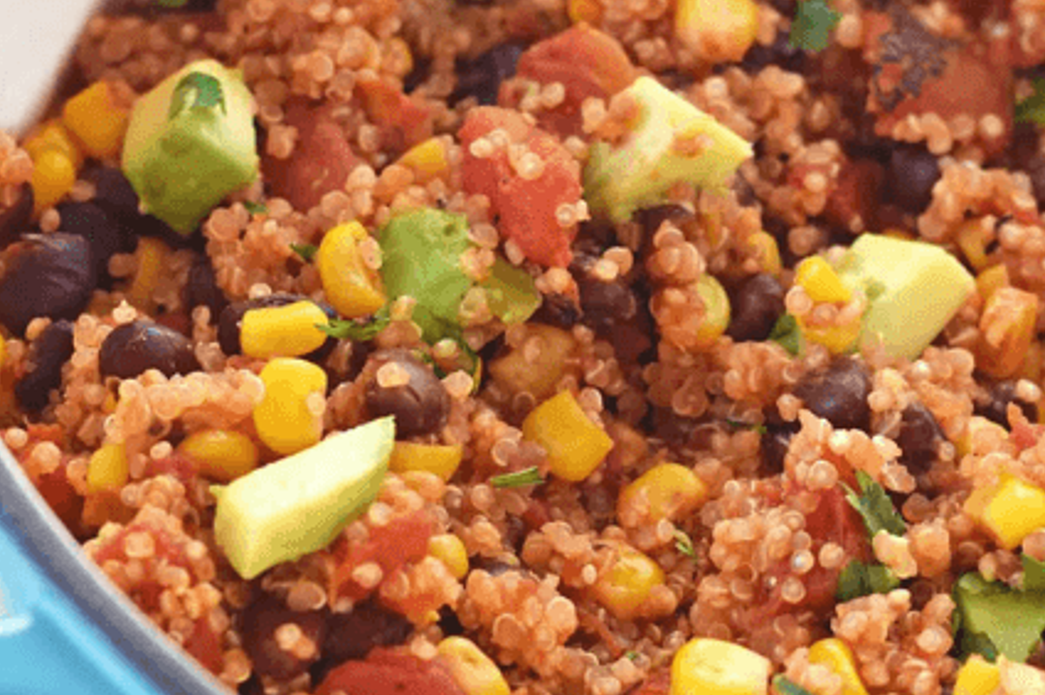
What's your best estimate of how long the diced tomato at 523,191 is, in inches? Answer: ~0.7 inches.
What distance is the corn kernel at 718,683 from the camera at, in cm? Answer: ~27.0 centimetres.
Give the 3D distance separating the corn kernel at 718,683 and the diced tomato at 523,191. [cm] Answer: ~5.4 centimetres.
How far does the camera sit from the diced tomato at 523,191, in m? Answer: ~0.295 metres.
